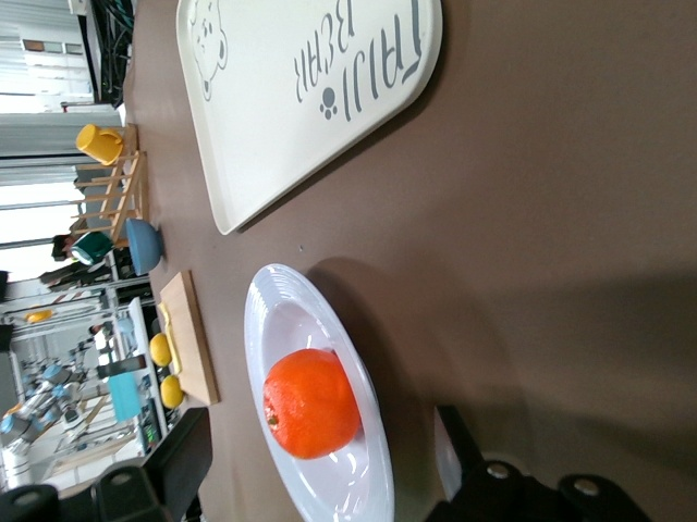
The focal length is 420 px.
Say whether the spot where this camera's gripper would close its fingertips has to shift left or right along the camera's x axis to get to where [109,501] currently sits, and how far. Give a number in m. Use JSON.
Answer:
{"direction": "left", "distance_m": 0.045}

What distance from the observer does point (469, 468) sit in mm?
114

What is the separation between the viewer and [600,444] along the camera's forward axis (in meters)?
0.16

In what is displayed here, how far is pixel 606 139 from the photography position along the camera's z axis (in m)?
0.14

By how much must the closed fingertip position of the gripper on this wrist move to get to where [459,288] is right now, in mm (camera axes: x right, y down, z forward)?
(63, -47, 42)

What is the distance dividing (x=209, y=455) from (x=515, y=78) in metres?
0.18

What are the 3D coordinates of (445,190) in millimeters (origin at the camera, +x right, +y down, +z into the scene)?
(45, -35, 202)

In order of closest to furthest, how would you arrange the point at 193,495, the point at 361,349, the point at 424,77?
the point at 193,495
the point at 424,77
the point at 361,349

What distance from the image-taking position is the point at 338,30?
0.808 feet

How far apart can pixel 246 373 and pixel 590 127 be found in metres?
0.50

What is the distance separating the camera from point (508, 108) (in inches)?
6.54

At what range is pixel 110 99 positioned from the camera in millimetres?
1122

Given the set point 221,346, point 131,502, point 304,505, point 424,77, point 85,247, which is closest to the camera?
point 131,502

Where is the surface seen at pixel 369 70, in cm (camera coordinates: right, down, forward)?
(1.0, -10.5, 22.9)

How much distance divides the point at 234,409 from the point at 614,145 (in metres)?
0.63

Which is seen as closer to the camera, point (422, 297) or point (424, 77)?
point (424, 77)

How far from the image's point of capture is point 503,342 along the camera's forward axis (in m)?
0.19

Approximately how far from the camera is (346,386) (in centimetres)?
27.2

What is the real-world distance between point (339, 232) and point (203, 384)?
587 millimetres

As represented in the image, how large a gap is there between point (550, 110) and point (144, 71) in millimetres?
850

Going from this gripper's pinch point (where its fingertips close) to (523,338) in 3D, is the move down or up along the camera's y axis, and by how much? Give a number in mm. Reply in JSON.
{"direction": "up", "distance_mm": 27}

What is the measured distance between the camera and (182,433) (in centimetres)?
12.9

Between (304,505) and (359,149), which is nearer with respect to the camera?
(359,149)

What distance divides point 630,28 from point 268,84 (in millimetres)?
268

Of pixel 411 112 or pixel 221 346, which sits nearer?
pixel 411 112

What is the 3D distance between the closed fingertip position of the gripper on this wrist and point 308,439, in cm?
12.0

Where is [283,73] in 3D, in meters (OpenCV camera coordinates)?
(-0.050, -0.141, 0.312)
